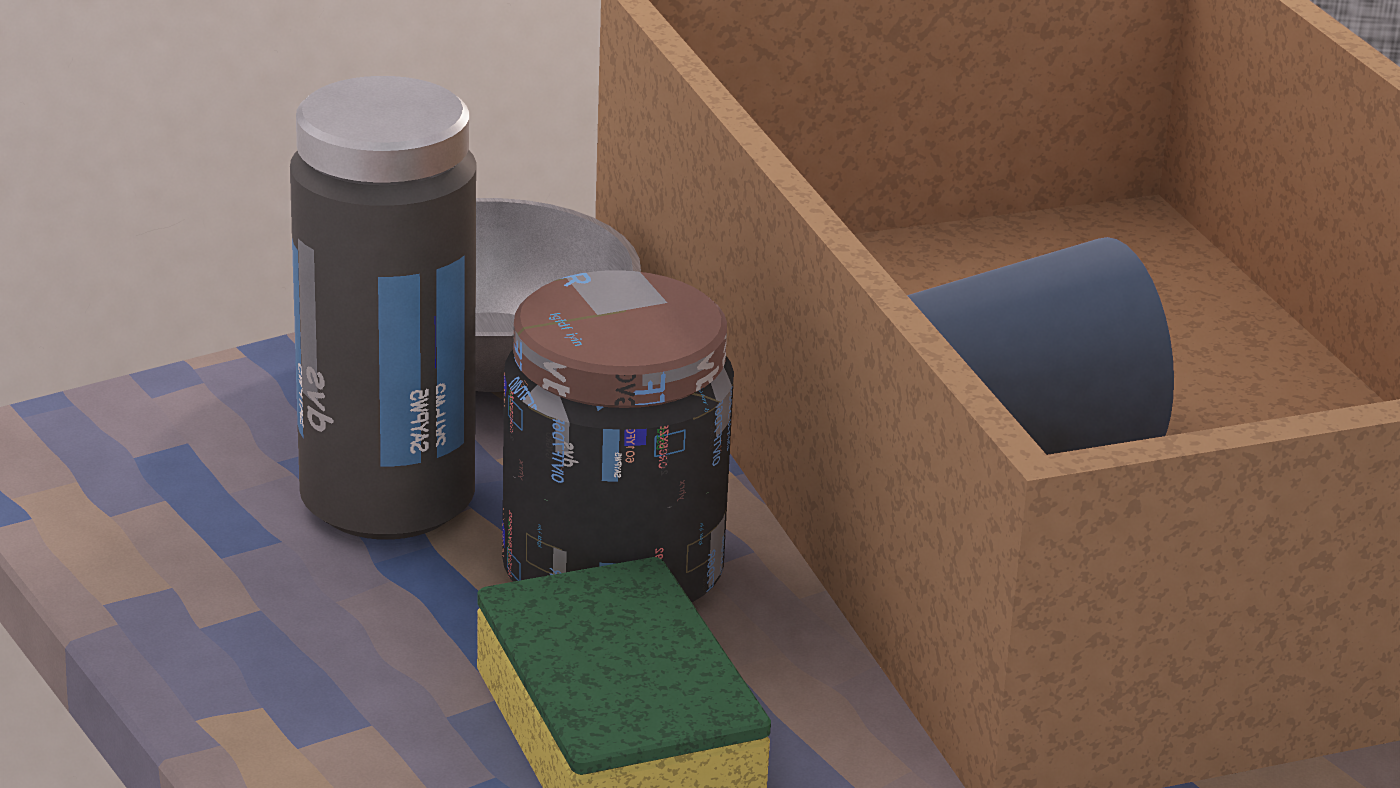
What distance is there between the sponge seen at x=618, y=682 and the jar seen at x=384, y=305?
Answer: 0.155m.
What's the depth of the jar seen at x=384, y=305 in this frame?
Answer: 0.970m.
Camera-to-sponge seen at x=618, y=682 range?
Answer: 0.900m.
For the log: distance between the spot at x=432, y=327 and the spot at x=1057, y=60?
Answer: 0.356m.
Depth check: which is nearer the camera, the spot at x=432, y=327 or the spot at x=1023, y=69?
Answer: The spot at x=432, y=327.
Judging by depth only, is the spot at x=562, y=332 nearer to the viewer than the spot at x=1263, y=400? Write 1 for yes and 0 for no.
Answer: 1
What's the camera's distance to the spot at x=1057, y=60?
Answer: 1.223m.
